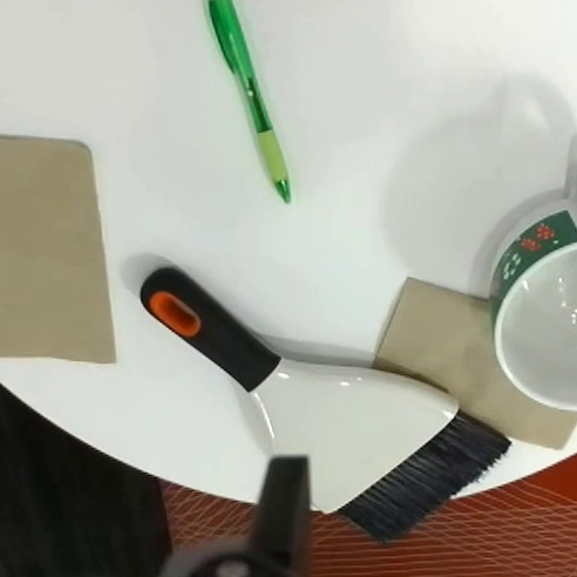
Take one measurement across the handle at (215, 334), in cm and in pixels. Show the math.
Real size ~ 10.0 cm
Edges: (147, 277), (266, 377)
Size in pixels = sqrt((266 - 147)**2 + (377 - 277)**2) = 155 px
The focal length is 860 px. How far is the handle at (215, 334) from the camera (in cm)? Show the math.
Depth = focal length * real size / size in pixels = 860 * 10.0 / 155 = 55.5 cm
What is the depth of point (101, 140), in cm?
52.1
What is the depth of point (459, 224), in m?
0.554
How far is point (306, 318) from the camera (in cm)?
59.5
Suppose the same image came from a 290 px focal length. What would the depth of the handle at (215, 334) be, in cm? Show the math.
Depth = focal length * real size / size in pixels = 290 * 10.0 / 155 = 18.7 cm
